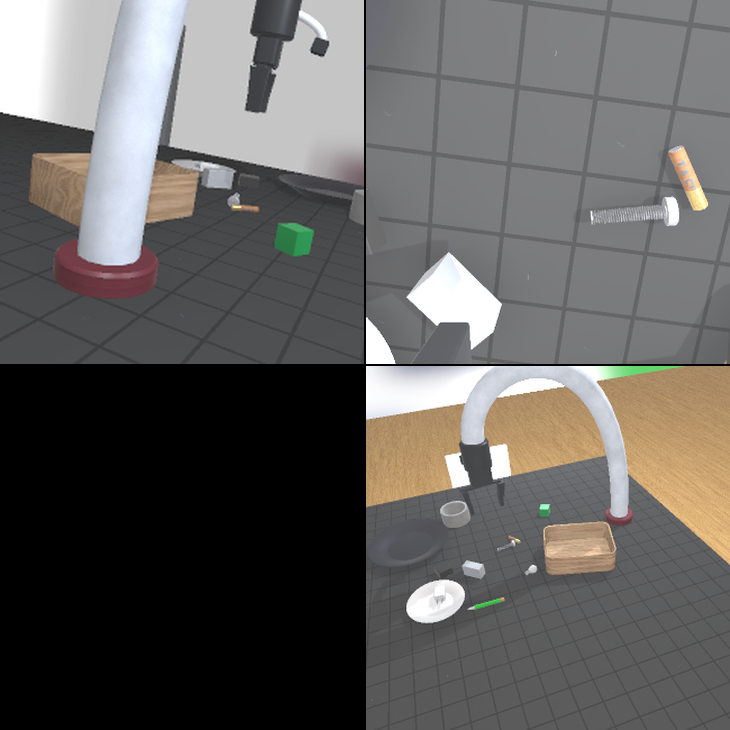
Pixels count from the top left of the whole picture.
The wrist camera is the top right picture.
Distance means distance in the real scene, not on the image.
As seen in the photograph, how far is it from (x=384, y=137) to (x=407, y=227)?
0.213ft

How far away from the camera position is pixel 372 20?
22.7cm

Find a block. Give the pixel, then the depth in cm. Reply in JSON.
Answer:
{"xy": [456, 298], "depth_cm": 25.2}

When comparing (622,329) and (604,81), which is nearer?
(604,81)

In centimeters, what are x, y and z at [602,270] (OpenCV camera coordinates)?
(3.9, 6.3, 28.1)

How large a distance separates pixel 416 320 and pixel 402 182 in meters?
0.11

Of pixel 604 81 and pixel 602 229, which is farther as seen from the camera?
pixel 602 229

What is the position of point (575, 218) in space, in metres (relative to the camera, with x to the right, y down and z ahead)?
(0.020, 0.025, 0.272)

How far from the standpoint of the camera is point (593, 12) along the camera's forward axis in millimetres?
240

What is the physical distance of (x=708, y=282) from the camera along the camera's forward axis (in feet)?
0.92

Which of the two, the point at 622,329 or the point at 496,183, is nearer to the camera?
the point at 496,183

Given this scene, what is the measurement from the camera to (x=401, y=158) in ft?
0.88

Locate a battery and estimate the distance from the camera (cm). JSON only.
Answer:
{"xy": [687, 177], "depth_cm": 25.1}

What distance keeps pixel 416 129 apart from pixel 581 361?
0.21 m

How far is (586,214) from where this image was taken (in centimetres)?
27.1

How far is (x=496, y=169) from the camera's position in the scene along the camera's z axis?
0.27 meters

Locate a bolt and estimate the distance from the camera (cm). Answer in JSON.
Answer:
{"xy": [641, 213], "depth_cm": 25.5}

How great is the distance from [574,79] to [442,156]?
10.2 centimetres

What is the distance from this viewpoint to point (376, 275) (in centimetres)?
29.0

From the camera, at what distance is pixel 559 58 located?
24.8cm
